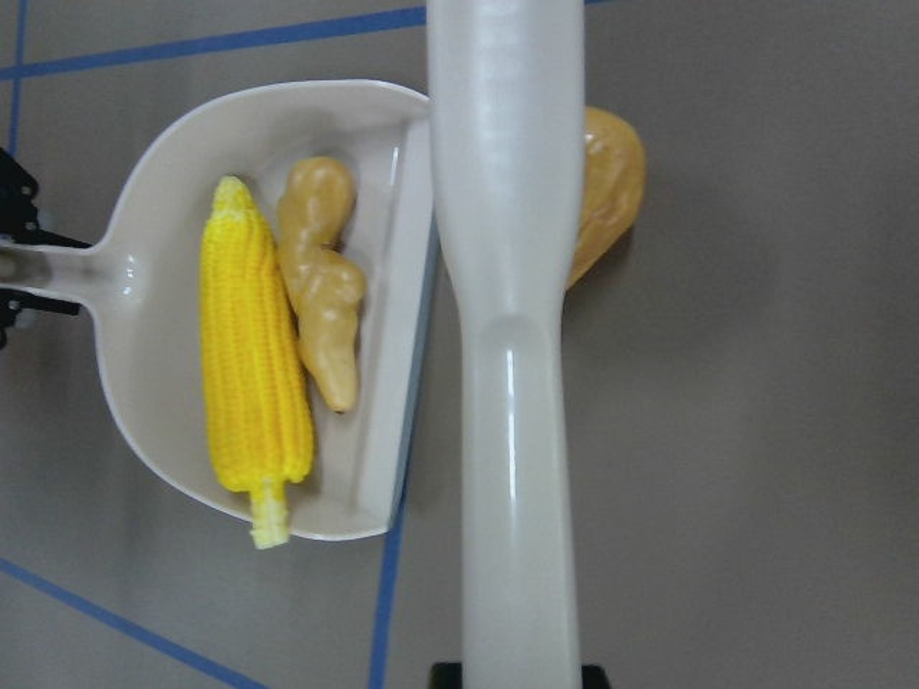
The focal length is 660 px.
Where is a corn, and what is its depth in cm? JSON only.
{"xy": [260, 427], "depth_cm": 33.1}
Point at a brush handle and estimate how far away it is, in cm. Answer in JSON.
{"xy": [506, 75], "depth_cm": 13.4}
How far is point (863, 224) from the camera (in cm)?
25.8
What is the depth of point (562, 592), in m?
0.122
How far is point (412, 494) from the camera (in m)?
0.353
